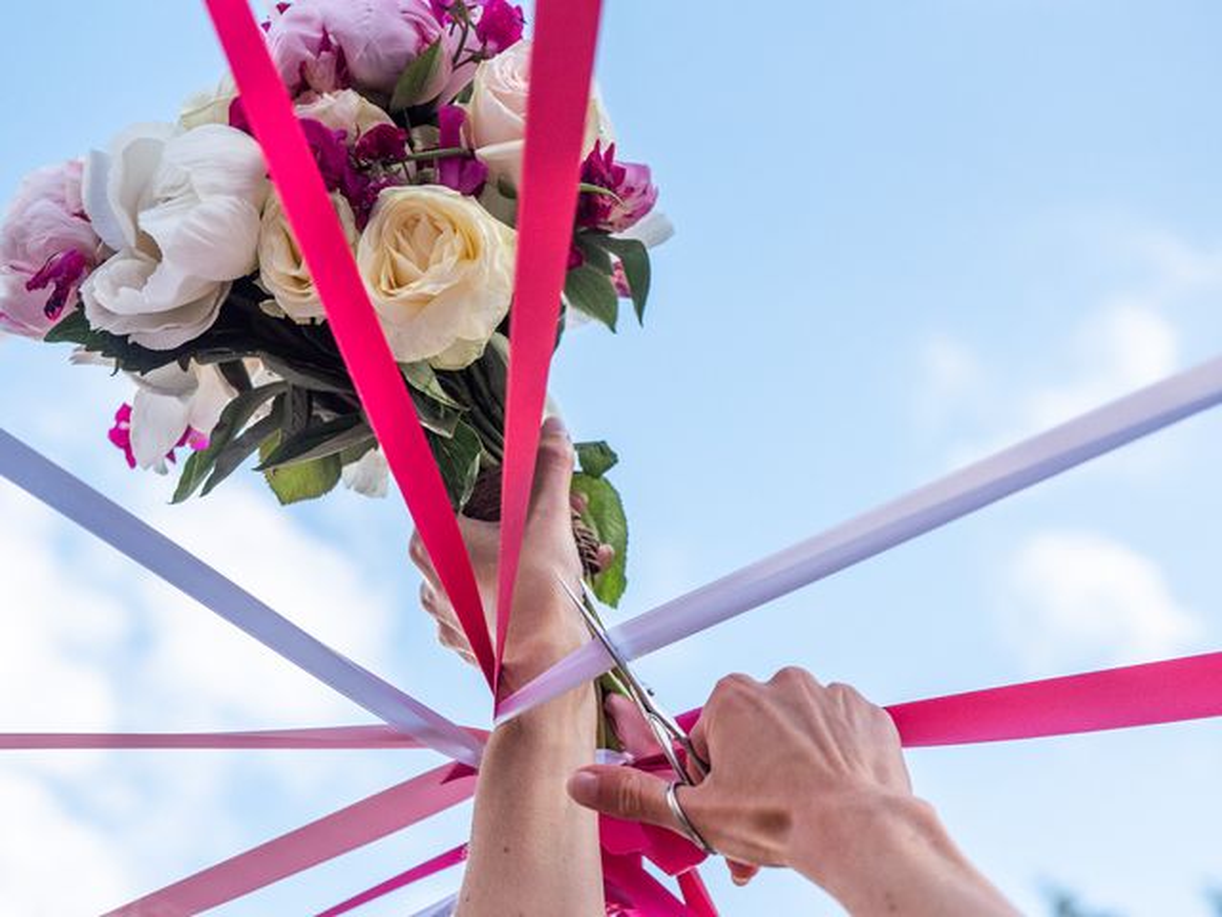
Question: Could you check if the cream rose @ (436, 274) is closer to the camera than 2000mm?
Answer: Yes

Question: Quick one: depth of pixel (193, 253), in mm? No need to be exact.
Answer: 869mm

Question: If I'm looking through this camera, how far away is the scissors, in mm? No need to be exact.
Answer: 858mm

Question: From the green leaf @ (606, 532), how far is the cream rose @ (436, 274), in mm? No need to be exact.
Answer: 276mm

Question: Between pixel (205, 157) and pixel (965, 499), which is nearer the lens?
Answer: Pixel (965, 499)

